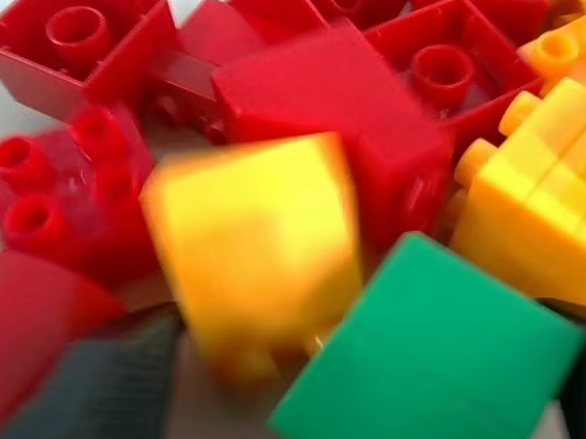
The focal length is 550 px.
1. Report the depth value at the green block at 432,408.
around 8.0 cm
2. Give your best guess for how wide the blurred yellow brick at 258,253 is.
around 3.2 cm
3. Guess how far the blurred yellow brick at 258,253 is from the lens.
around 8.9 cm
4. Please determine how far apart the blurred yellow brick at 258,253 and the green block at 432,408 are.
around 3.6 cm
